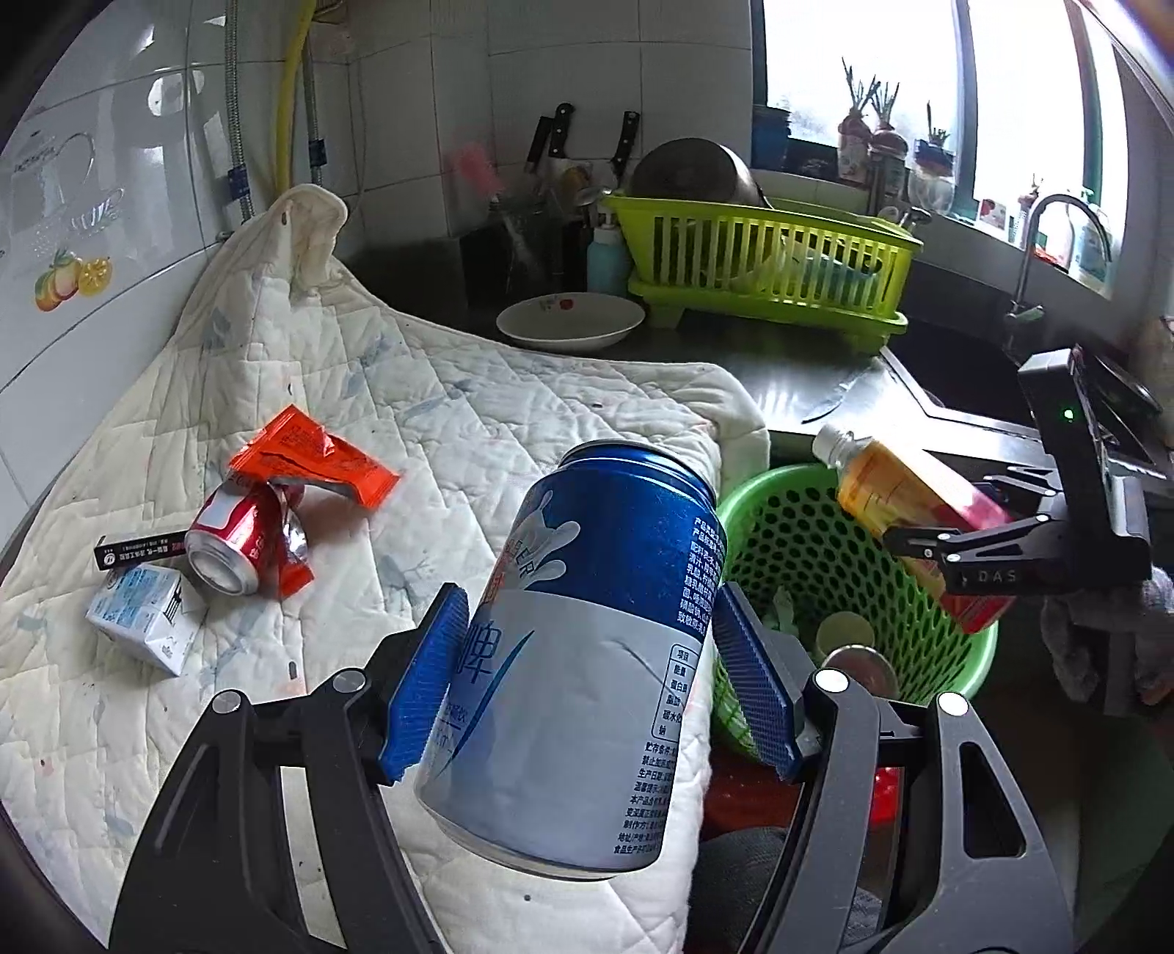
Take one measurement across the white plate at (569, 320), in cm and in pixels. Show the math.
True size ≈ 18.1 cm
Opposite edges: (495, 323), (640, 323)
Size in the image = 640 − 495 = 145 px
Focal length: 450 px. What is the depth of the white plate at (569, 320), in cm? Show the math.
Distance from the camera = focal length × true size / size in the image = 450 × 18.1 / 145 = 56.2 cm
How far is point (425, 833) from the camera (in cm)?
14.6
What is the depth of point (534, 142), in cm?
67.0
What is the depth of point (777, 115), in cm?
58.9
